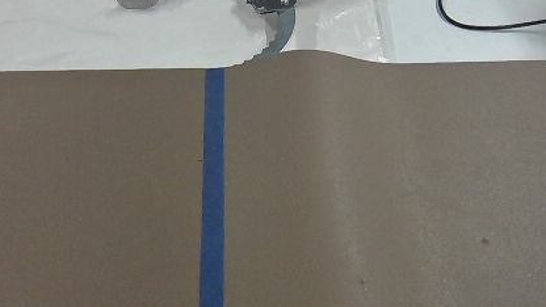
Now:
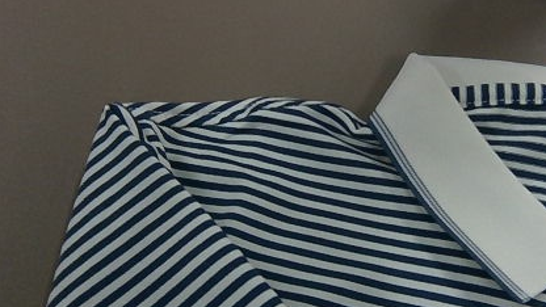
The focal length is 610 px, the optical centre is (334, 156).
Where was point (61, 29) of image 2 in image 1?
[534, 179]
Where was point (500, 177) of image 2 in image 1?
out of view
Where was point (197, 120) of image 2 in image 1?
out of view
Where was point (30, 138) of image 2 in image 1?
out of view
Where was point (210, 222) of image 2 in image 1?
out of view
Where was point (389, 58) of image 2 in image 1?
out of view
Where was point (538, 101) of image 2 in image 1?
out of view
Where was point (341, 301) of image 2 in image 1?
out of view
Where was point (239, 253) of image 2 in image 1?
out of view
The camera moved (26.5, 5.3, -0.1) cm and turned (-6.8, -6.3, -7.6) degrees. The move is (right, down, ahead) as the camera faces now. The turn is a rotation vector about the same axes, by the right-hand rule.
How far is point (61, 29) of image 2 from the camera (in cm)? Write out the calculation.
Same point in image 1: (534, 179)
Lens distortion: small
Without the rotation = (534, 179) rotated by (6.8, 6.3, 7.6) degrees = (611, 138)
Disparity in x = 611 - 61 = 550 px
Pixels from centre = 611 - 334 = 277 px
Depth = (focal length * move right - pixels from centre * move ahead) / disparity = (610 * 26.5 - 277 * (-0.1)) / 550 = (16165 - (-27.7)) / 550 = 16192.7 / 550 = 29.4 cm
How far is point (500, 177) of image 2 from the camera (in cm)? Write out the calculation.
Same point in image 1: out of view, so can't triangulate
Depth ≈ 24.9 cm
